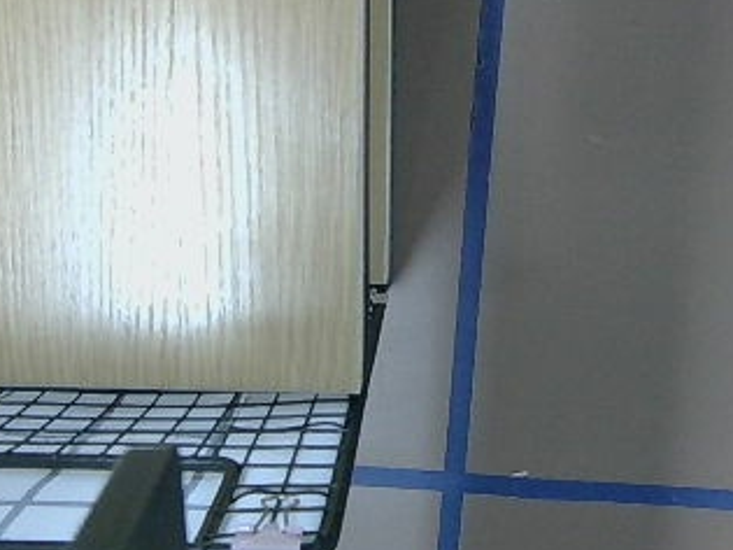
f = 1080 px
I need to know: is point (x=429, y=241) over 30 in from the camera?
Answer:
No
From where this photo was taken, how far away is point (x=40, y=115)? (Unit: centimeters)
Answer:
It's 41.3 cm away.
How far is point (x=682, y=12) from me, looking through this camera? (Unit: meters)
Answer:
Depth: 0.447 m.
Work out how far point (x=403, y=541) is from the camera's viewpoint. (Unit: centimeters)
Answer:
Maybe 49.6 cm.
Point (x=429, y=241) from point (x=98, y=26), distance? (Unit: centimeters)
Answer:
16.3 cm
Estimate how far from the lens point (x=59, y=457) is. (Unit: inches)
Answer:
Around 15.7 in.
